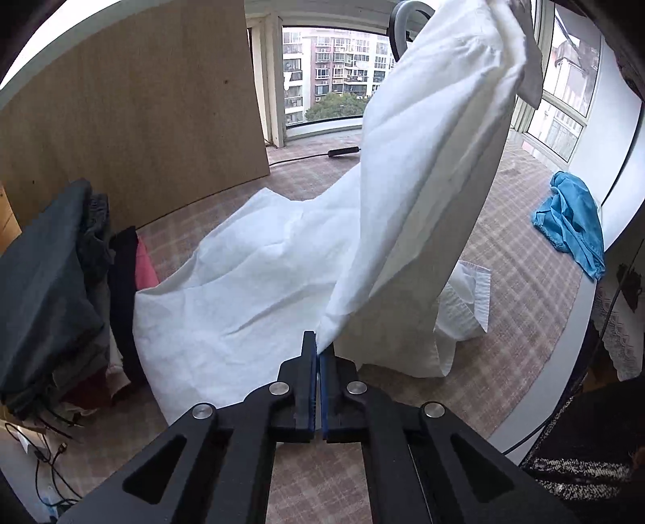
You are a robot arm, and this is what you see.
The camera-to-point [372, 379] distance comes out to 24.7 cm.
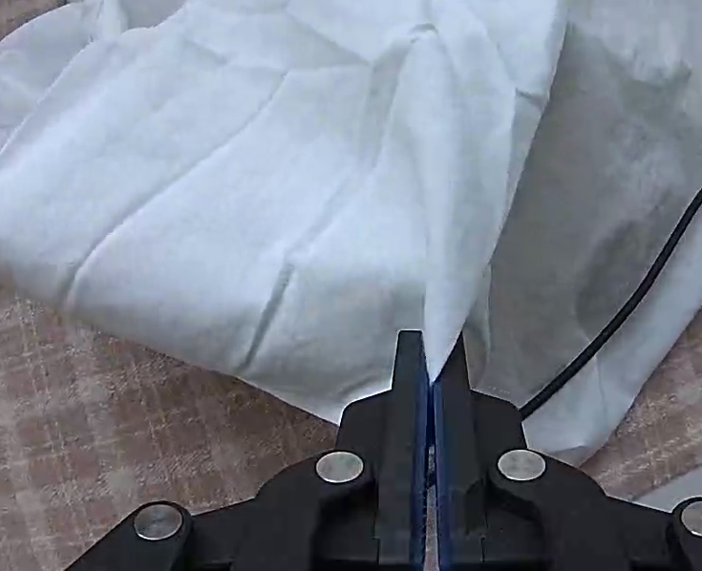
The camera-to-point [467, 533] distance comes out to 7.6 cm.
